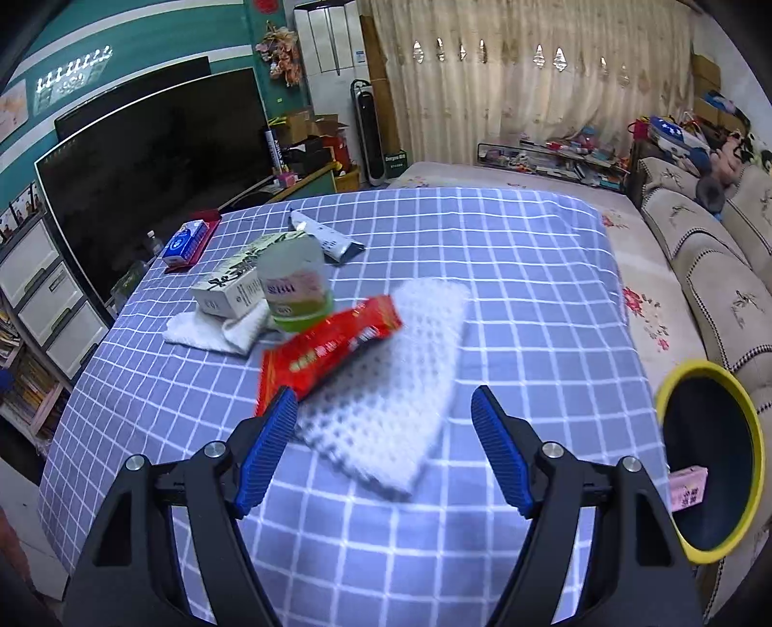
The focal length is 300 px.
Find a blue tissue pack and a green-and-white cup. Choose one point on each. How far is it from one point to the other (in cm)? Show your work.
Blue tissue pack: pixel (184, 244), depth ≈ 36.2 cm
Green-and-white cup: pixel (295, 290), depth ≈ 19.4 cm
Gap in the image plane ≈ 25.5 cm
Depth gap = 36.2 - 19.4 = 16.8 cm
Distance = √(gap in the image plane² + depth gap²) = √(25.5² + 16.8²) = 30.5 cm
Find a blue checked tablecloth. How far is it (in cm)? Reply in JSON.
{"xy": [507, 270], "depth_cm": 26.5}
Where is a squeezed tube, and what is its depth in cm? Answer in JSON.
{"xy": [328, 237], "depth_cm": 31.1}
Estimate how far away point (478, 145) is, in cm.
212.8
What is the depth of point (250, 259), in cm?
26.5
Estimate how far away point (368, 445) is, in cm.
15.2
